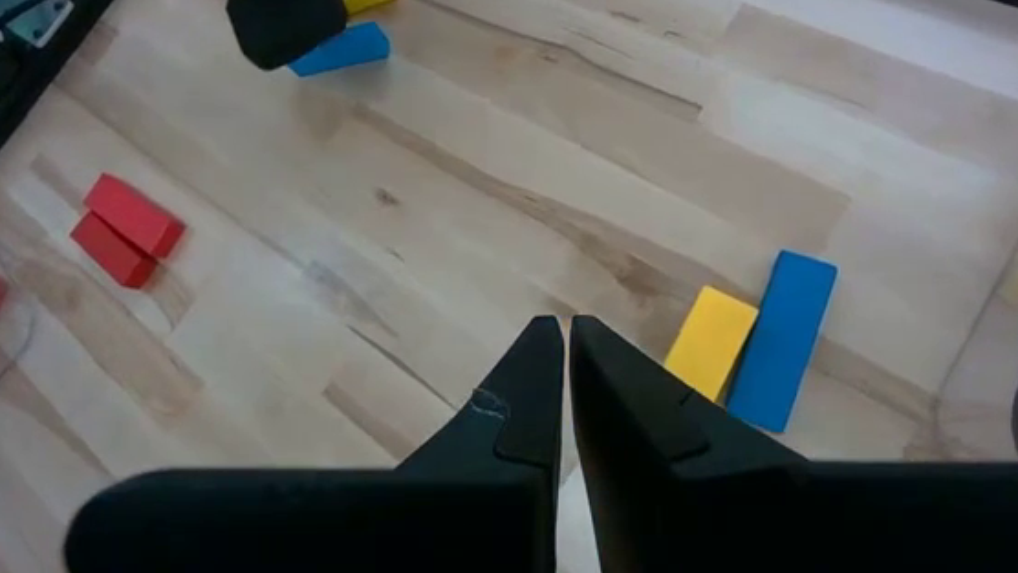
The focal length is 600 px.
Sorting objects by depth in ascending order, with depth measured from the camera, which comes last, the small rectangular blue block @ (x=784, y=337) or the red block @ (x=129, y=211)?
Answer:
The red block.
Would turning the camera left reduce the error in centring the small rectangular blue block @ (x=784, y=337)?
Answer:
No.
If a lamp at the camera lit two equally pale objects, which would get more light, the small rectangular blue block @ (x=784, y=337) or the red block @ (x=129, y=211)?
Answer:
The small rectangular blue block.
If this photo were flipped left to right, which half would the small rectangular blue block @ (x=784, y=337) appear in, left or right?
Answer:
Left.
